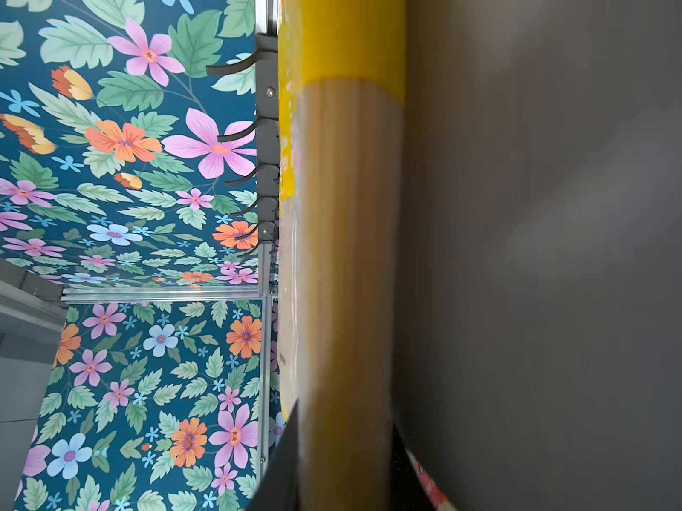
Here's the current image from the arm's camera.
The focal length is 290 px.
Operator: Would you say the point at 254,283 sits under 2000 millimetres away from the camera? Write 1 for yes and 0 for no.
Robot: 1
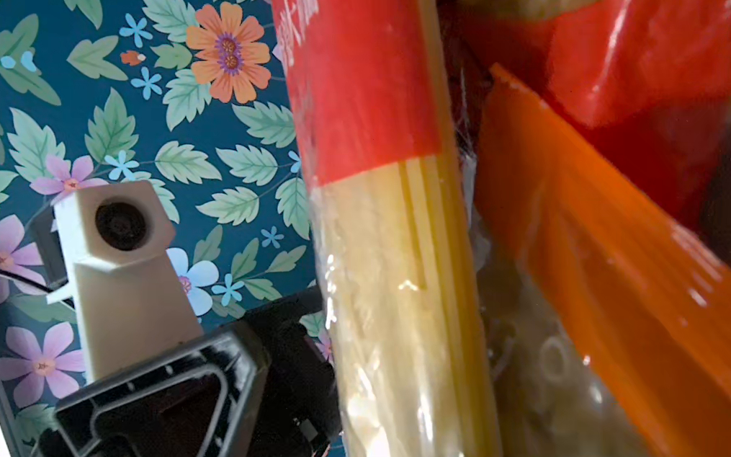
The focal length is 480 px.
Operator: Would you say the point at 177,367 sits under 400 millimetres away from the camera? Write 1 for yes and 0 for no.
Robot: 1
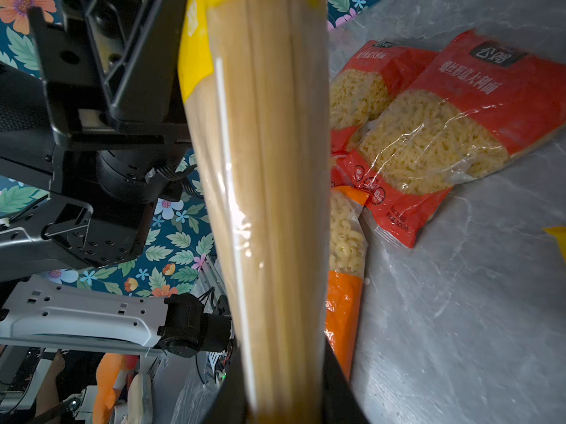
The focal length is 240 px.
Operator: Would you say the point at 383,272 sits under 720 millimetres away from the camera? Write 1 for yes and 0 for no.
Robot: 1
